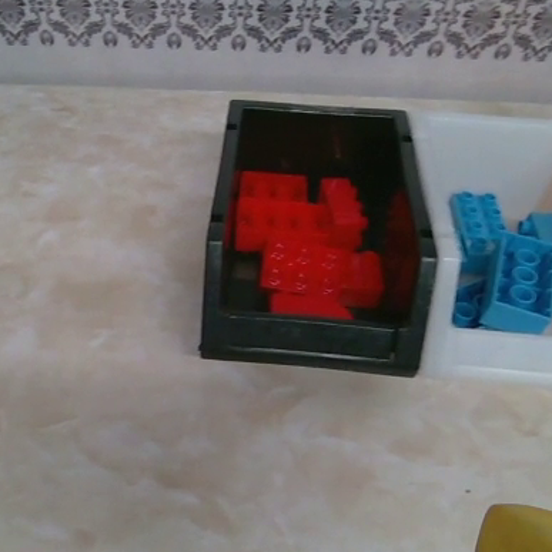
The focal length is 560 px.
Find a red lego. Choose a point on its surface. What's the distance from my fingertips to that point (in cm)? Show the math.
Where the fingertips would meet: pixel (200, 529), depth ≈ 9.4 cm
Red lego: pixel (283, 304), depth ≈ 32.8 cm
Ahead = object depth - fingertip depth = 32.8 - 9.4 = 23.4 cm
Right of the fingertips ≈ 5.0 cm
Down from the fingertips ≈ -4.6 cm
Straight-line distance = √(ahead² + right² + down²) = √(23.4² + 5.0² + (-4.6)²) = 24.4 cm
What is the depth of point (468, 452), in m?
0.305
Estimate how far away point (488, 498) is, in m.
0.289
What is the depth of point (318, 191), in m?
0.406
